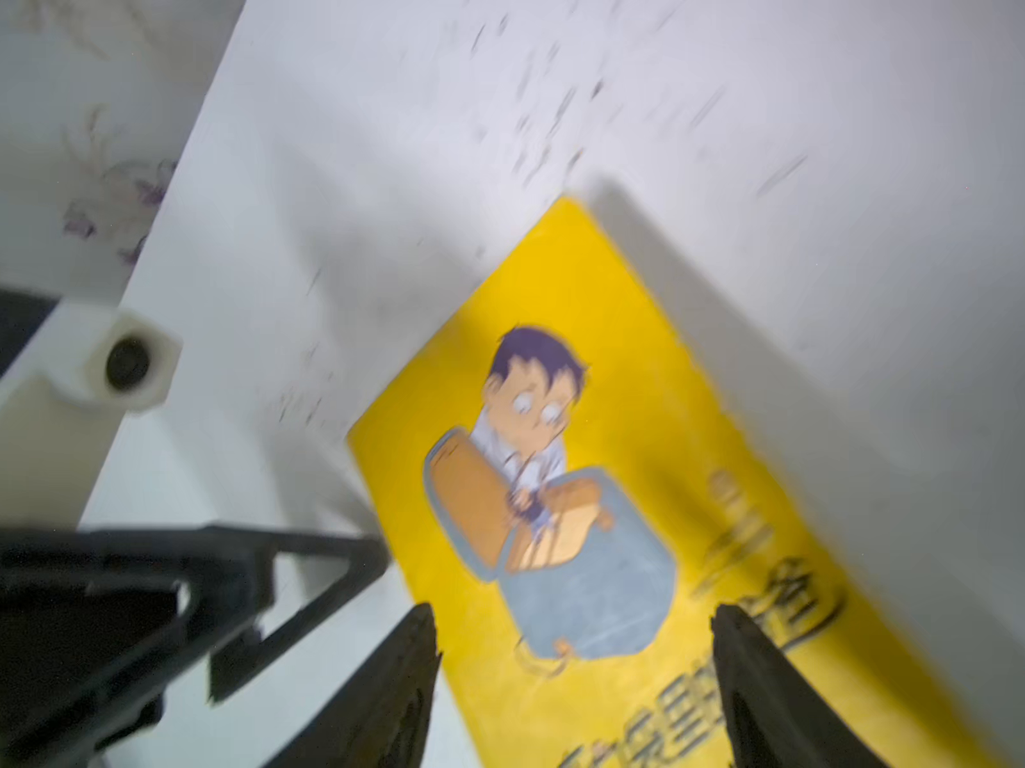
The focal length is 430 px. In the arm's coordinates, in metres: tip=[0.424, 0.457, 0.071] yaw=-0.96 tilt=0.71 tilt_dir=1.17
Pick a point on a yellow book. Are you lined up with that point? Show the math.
Yellow book: pixel (585, 510)
Spot straight below the gripper: (627, 571)
Gap right in the picture ≈ -0.014 m
Gap up in the picture ≈ 0.016 m
Picture right, in the arm's axes = (cos(yaw), sin(yaw)) = (cos(-0.96), sin(-0.96)) = (0.574, -0.819)
Picture up, in the arm's axes = (-sin(yaw), cos(yaw)) = (0.819, 0.574)
Move = gap right · picture right + gap up · picture up = -0.014 · (0.574, -0.819) + 0.016 · (0.819, 0.574) = (0.005, 0.021) m
New position = tip + move = (0.424, 0.457) + (0.005, 0.021) = (0.429, 0.478) m
Length of the move = √(0.005² + 0.021²) = 0.022 m
Lined up (within 0.02 m)? 0.022 ≥ 0.02, so no
